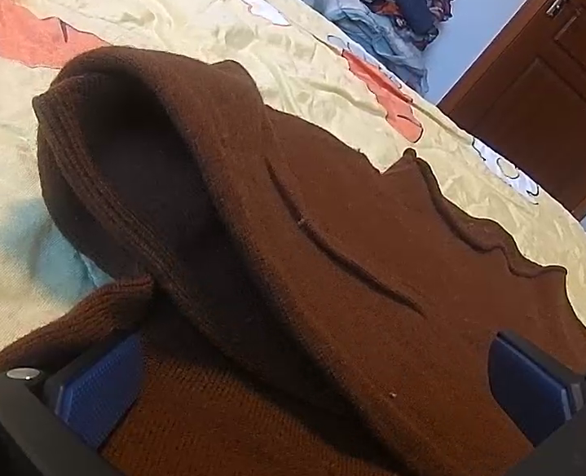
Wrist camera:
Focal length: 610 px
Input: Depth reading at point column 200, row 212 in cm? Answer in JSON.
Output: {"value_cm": 16.6}
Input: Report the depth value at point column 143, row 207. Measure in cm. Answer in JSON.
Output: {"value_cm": 15.9}
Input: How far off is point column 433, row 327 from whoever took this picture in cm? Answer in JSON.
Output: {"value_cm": 24.0}
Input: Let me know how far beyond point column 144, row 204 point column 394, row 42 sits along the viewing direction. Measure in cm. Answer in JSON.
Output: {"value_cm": 179.4}
